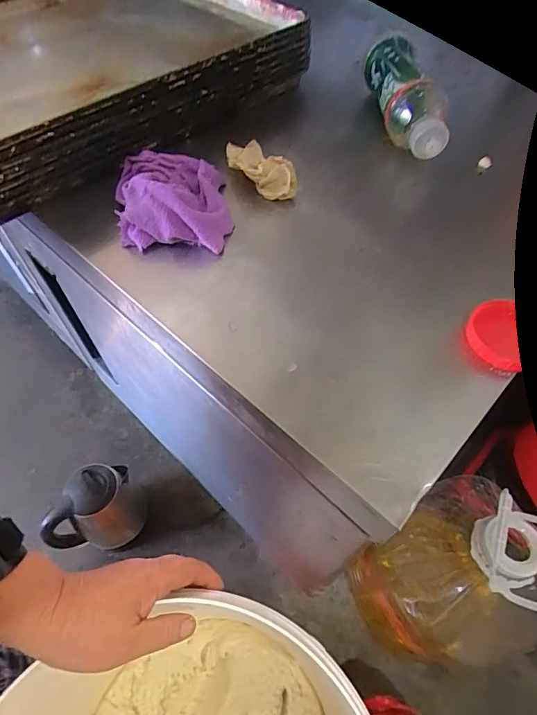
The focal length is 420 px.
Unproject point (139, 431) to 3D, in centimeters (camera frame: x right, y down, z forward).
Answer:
(-35.7, 20.5, 116.6)

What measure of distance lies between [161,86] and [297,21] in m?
0.267

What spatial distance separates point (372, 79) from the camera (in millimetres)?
585

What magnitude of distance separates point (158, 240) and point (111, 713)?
0.513 metres

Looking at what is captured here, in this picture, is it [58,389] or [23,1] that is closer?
[23,1]

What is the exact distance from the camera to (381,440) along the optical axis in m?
0.970

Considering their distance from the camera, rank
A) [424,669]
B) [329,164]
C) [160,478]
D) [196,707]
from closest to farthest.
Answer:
[196,707] → [329,164] → [424,669] → [160,478]

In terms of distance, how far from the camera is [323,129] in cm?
56.9

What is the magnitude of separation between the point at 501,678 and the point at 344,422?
0.617m

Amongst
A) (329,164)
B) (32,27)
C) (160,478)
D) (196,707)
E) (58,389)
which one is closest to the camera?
(196,707)

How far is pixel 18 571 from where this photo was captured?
0.273 meters

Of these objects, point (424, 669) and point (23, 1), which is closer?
point (23, 1)

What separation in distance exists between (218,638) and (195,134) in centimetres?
62.3

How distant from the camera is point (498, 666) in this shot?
89.1 cm

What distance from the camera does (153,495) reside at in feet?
3.566

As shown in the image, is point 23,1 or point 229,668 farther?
point 23,1

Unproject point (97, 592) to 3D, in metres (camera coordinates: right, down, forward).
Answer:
(-0.118, 0.162, 0.290)

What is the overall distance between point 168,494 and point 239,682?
670 mm

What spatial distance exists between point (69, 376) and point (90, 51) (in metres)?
0.921

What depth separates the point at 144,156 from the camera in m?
0.462

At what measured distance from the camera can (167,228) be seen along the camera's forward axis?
1.374 ft

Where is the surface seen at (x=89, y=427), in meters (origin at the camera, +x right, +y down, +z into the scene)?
(-0.511, 0.201, 1.198)

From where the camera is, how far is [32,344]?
1395 millimetres
